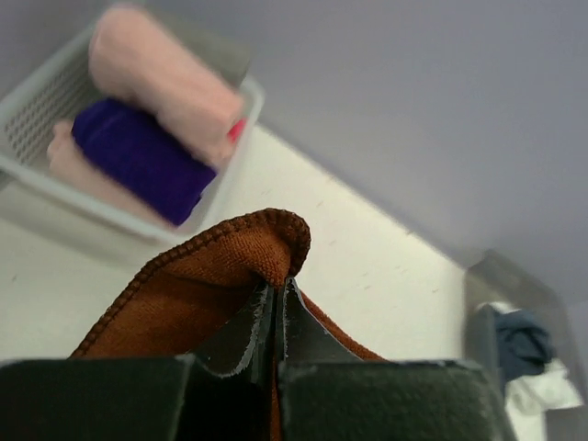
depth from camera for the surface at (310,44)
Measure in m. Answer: 0.597 m.
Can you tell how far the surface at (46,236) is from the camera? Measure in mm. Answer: 448 mm.
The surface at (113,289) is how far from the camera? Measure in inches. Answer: 18.2 in.
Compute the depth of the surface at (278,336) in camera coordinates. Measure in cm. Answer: 8.8 cm.
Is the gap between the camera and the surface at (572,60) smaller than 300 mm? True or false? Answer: False.
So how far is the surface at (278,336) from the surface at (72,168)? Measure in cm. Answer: 43.6 cm.
